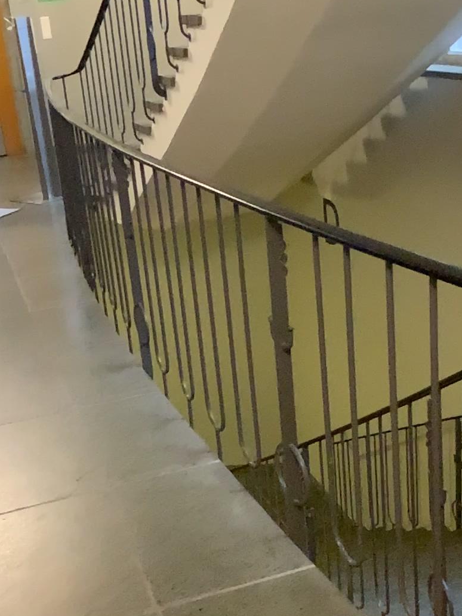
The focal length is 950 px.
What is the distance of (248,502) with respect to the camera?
2.78 meters

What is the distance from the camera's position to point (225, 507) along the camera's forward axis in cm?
275

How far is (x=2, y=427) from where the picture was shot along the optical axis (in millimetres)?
3435

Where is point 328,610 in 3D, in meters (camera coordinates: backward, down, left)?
(-2.23, 0.72, -0.23)

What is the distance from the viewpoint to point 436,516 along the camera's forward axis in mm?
2315

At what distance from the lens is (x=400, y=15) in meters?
4.54

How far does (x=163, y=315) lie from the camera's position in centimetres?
334

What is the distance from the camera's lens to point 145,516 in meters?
2.74

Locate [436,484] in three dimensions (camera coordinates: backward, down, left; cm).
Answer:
(-229, 43, -50)

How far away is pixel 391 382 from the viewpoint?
6.70 ft

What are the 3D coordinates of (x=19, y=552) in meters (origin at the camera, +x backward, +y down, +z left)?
(-2.61, 0.67, 0.58)

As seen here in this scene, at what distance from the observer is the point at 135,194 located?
11.1 ft
